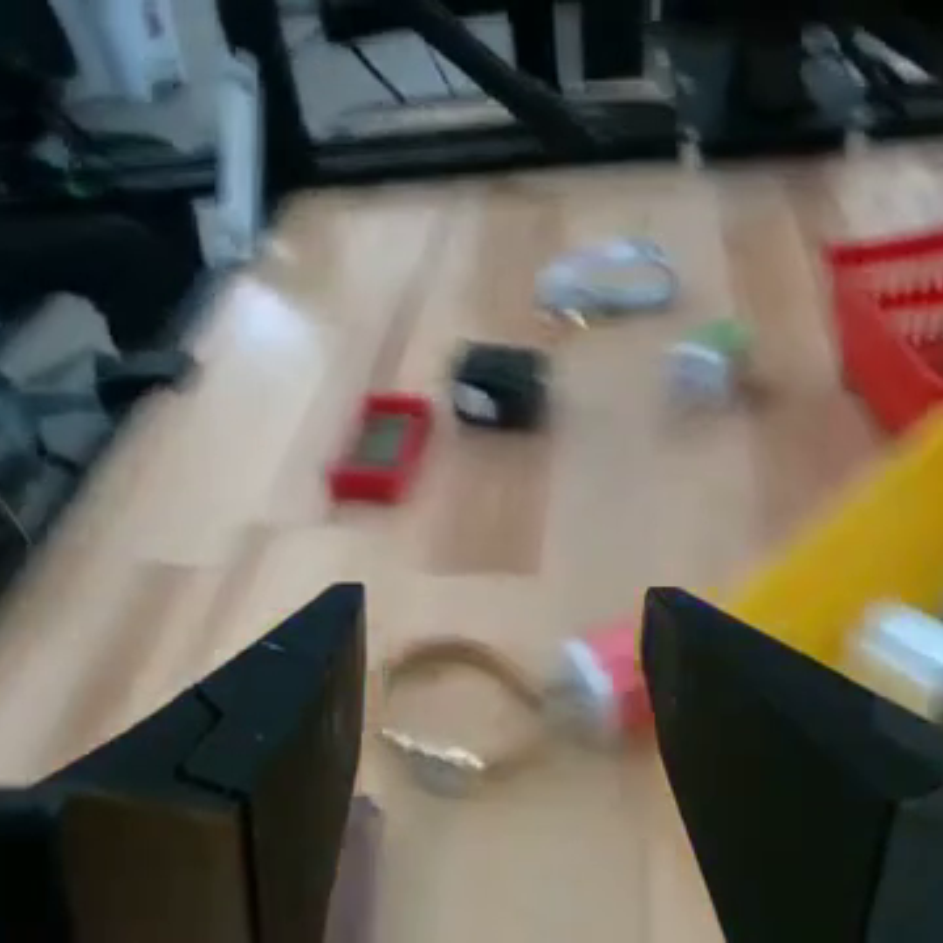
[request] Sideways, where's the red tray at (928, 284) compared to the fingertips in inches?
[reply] Right 8.6 in
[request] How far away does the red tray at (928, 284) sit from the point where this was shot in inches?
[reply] 15.3 in
